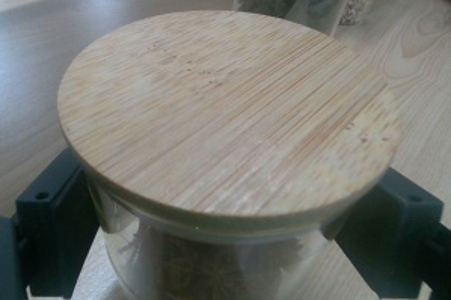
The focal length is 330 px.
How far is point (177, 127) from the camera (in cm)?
6.5
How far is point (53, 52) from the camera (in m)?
0.237
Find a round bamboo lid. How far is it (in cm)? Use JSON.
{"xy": [228, 113], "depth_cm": 6.8}
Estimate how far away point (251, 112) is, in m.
0.068
